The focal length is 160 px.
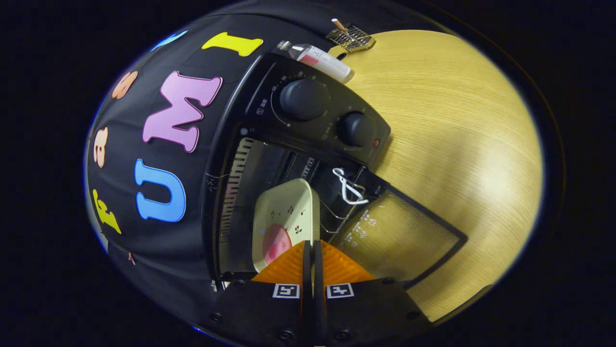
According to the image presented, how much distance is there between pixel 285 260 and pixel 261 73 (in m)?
0.158

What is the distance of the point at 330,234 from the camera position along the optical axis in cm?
19.0

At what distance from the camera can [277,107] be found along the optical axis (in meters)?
0.099

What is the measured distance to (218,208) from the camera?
4.70 inches

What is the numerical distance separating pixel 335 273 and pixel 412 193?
145 mm

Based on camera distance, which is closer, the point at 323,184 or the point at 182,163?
the point at 323,184

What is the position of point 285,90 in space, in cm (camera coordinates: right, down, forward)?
(-1.9, -7.1, 9.2)

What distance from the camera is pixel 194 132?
18.75 inches

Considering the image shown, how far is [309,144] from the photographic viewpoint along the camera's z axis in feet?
0.411

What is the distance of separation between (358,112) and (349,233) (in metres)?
0.195

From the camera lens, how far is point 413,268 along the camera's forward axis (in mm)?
134

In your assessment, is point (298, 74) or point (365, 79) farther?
point (365, 79)

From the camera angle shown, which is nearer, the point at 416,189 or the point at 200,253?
the point at 416,189

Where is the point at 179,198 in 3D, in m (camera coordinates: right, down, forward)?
(-0.603, 0.098, 0.519)

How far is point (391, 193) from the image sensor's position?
0.622 feet

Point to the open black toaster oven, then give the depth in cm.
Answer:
[308,121], 11.3 cm

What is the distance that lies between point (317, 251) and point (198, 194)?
0.673m

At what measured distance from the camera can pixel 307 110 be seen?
0.333 ft
